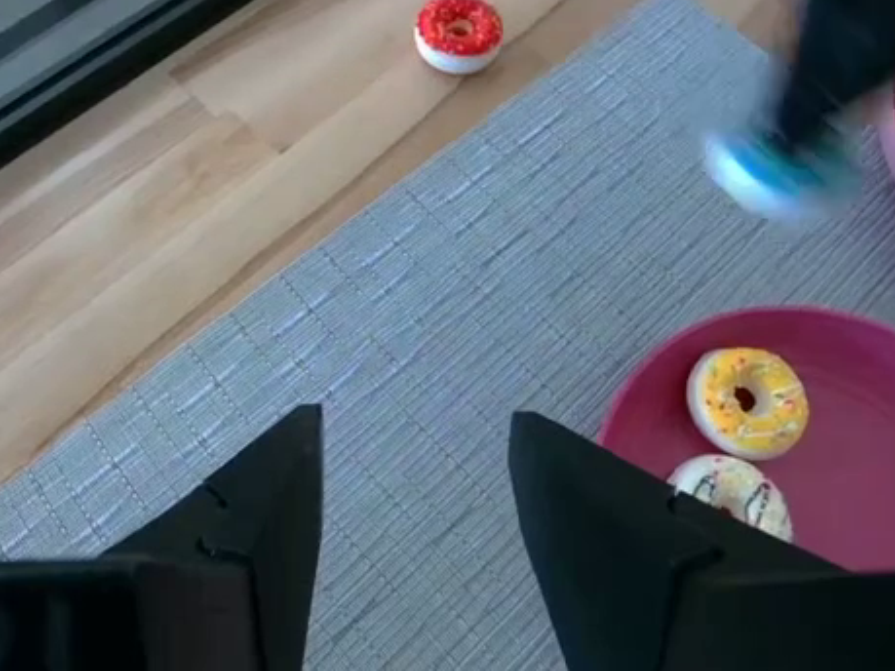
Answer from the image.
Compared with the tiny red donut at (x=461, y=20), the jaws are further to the left in the image.
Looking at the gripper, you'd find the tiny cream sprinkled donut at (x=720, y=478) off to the right in this shot.
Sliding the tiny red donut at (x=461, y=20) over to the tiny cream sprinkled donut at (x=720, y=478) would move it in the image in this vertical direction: down.
